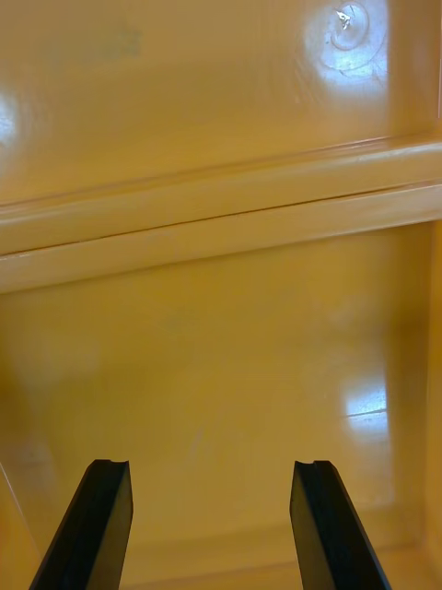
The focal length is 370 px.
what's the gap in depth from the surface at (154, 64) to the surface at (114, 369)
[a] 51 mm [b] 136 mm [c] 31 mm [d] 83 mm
a

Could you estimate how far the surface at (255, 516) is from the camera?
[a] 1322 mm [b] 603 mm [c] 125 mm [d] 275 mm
d

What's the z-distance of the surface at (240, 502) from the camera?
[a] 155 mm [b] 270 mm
b

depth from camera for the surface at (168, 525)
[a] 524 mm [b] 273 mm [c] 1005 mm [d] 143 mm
b

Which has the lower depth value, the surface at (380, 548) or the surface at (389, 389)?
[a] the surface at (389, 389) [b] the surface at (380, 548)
a

